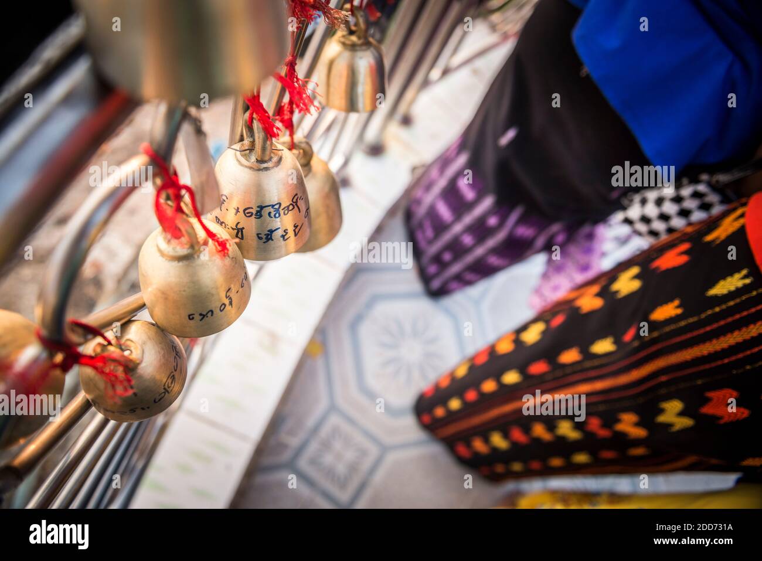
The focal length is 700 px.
(1) Find the depth of the red tassel at (175, 207). Give it in cm. Roughly is fine.
Solution: About 38 centimetres from the camera.
(2) Which is nearer in depth, the black and white checkered cloth at (669, 208) or the bell with inscription at (190, 266)?
Solution: The bell with inscription is closer.
(3) If I'm looking through this camera, how far away is the brass bell at (263, 202)? Give it in cm. Roughly is fine.
Solution: 45 centimetres, roughly.
(4) What is the distance between the camera and pixel (165, 243)? Give it in cm. Roughly is fine.
Solution: The depth is 40 centimetres.
(5) How far back from the lens is pixel (15, 295)? Give it in cm. Roughly is fine.
Solution: Estimated at 123 centimetres.
